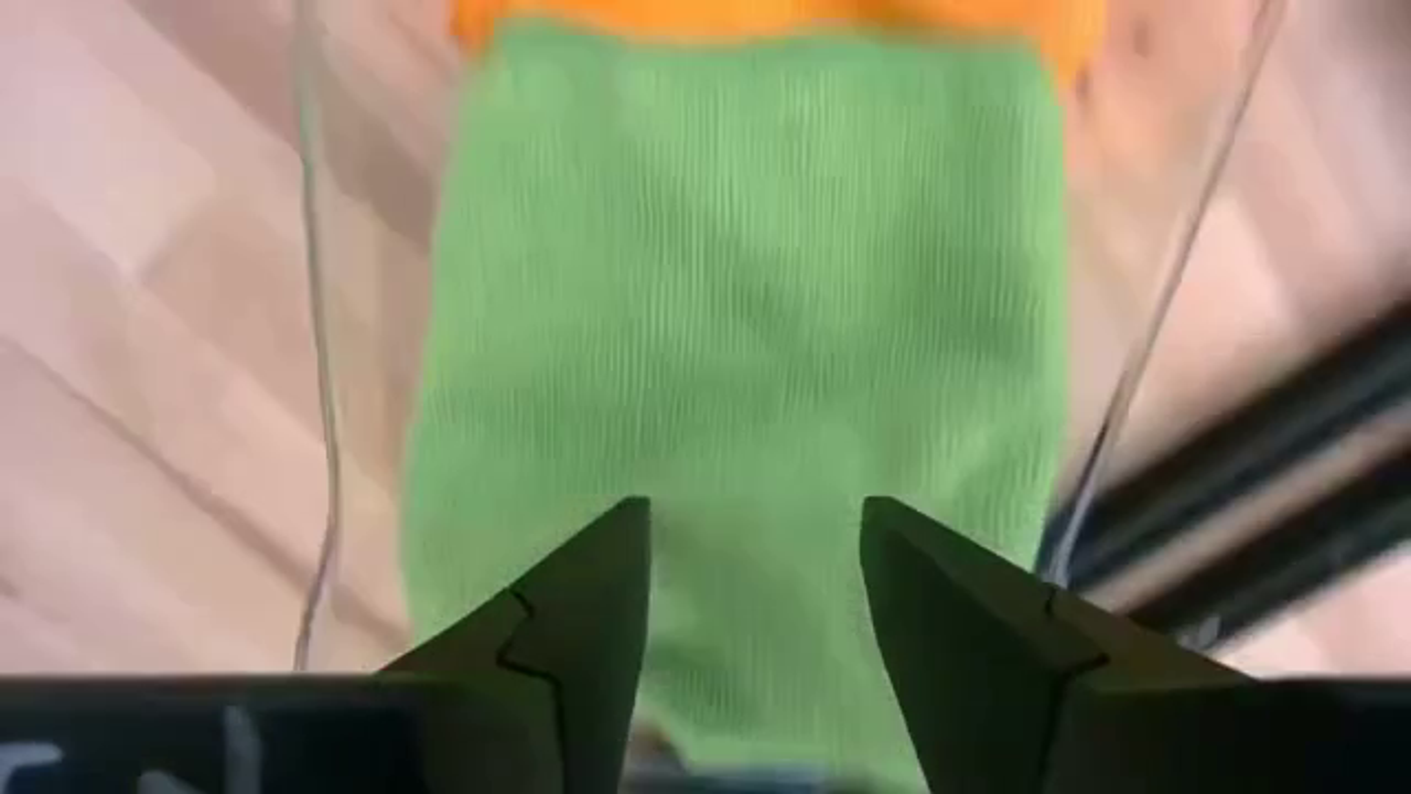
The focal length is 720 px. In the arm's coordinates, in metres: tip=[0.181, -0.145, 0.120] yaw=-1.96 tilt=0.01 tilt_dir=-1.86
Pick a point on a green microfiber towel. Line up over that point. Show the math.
Green microfiber towel: at (649, 261)
Spot straight below the gripper: (729, 317)
Offset right in the picture ≈ -0.023 m
Offset up in the picture ≈ 0.024 m
Picture right, in the arm's axes = (cos(yaw), sin(yaw)) = (cos(-1.96), sin(-1.96)) = (-0.379, -0.925)
Picture up, in the arm's axes = (-sin(yaw), cos(yaw)) = (0.925, -0.379)
Move = offset right * picture right + offset up * picture up = -0.023 * (-0.379, -0.925) + 0.024 * (0.925, -0.379) = (0.031, 0.012) m
New position = tip + move = (0.181, -0.145) + (0.031, 0.012) = (0.212, -0.133) m
Distance to move = sqrt(0.031^2 + 0.012^2) = 0.033 m
Lined up before moving (within 0.02 m)? 0.033 >= 0.02, so no
